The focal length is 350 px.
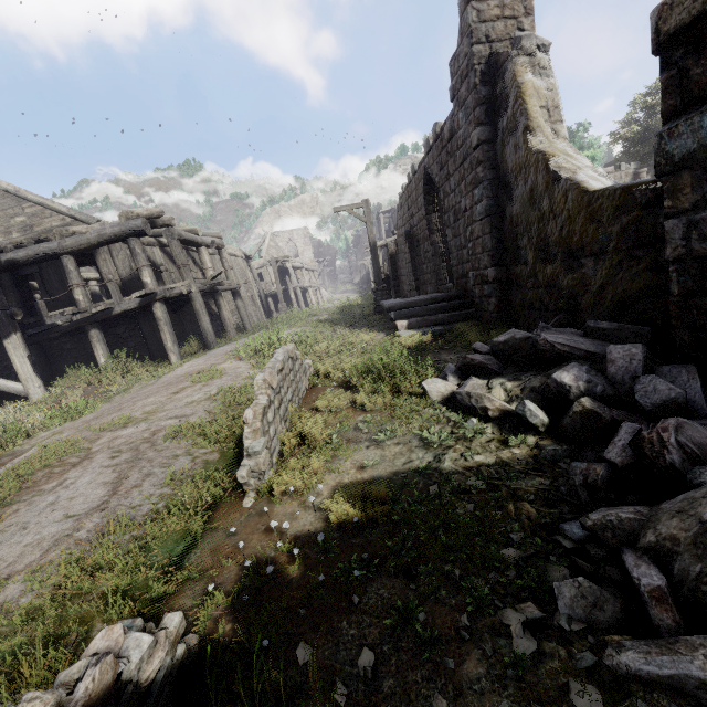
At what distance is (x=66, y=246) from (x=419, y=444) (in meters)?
13.3

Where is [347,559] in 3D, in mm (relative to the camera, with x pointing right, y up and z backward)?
(-47, -1597, -2740)

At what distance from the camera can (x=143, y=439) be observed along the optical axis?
17.3 ft

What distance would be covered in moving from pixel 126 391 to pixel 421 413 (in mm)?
7889

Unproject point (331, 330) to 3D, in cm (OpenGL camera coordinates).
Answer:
(-77, 81, -1262)

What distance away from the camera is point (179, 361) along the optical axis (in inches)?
426

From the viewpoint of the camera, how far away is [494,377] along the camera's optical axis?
491 cm

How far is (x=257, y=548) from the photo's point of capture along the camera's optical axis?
302cm

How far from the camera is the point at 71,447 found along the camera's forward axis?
5.24 m

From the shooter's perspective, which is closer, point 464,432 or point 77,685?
point 77,685

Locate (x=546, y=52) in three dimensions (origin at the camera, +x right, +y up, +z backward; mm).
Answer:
(3436, 5366, -6301)

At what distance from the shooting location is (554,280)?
6164 mm

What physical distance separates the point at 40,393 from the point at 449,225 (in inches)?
522

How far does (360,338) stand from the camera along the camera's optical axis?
31.6ft

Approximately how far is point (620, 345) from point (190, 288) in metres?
13.4

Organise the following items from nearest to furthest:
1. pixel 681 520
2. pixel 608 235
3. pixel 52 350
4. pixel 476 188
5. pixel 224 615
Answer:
pixel 681 520, pixel 224 615, pixel 608 235, pixel 476 188, pixel 52 350

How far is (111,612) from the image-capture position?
2.45 m

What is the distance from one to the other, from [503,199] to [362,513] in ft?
22.8

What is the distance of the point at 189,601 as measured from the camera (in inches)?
99.6

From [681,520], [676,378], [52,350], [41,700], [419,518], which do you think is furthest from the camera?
[52,350]

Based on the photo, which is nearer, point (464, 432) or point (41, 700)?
point (41, 700)

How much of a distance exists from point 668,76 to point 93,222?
54.8ft

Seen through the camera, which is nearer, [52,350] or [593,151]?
[52,350]
